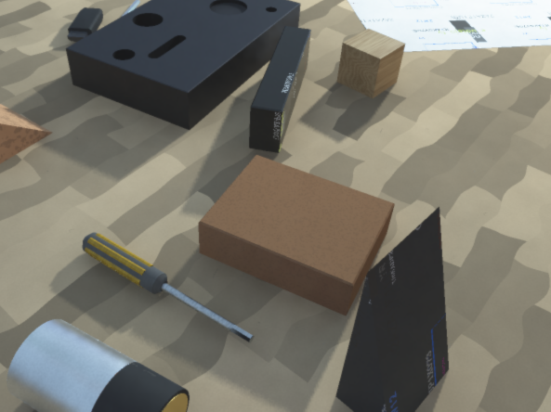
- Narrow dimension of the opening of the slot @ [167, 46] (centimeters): 0.9
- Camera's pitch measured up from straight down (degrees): 47
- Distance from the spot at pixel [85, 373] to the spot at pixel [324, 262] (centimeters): 11.3
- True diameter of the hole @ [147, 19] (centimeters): 2.2
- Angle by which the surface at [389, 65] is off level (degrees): 90
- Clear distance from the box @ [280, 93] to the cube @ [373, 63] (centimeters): 2.4
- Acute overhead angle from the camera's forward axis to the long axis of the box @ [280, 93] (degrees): 8
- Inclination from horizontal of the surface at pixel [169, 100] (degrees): 90
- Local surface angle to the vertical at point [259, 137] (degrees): 0
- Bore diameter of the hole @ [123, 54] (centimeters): 1.5
